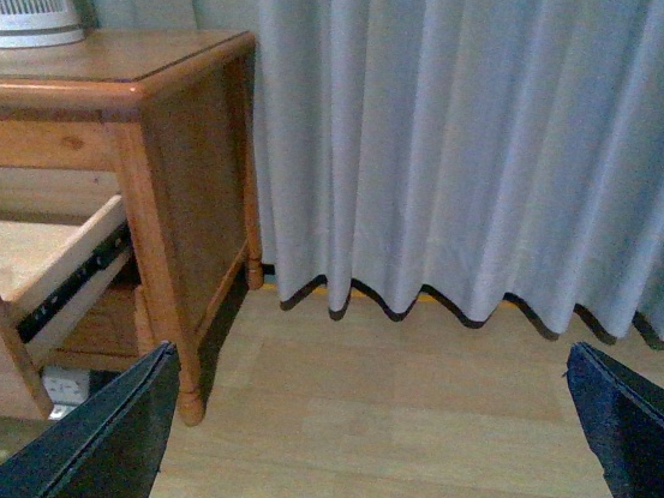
1. Can you tell how far the point at x=256, y=52 is from the camera? No need to be exact.
758 mm
2. Can you tell if the point at x=650, y=360 is closer to the camera than the point at x=145, y=372? Reply YES or NO.
NO
3. I want to know how far the point at x=107, y=251 is from the point at x=411, y=460. No need to be exact.
498 mm
